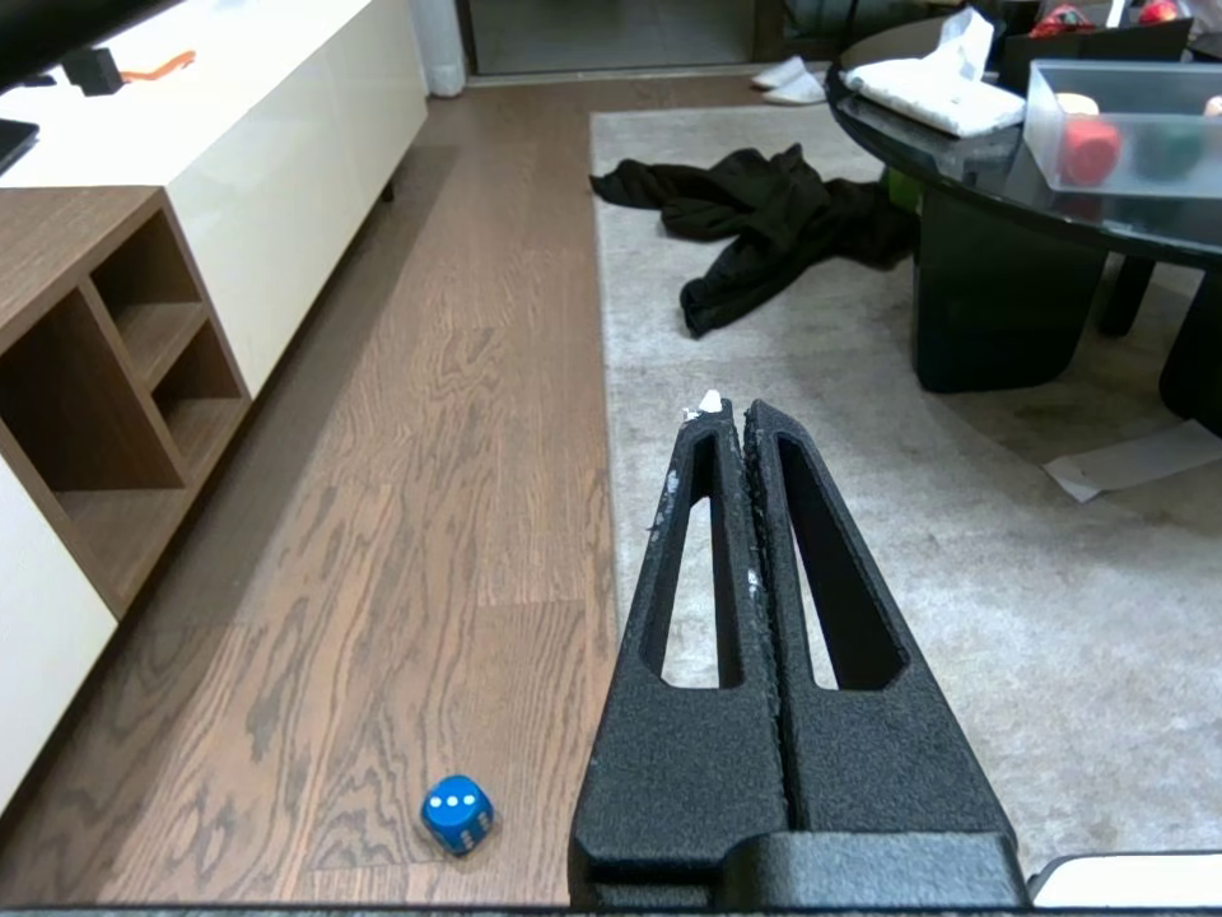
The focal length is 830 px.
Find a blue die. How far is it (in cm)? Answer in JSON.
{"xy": [458, 814], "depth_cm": 72.0}
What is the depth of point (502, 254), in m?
1.630
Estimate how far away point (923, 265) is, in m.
1.128
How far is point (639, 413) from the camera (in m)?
1.232
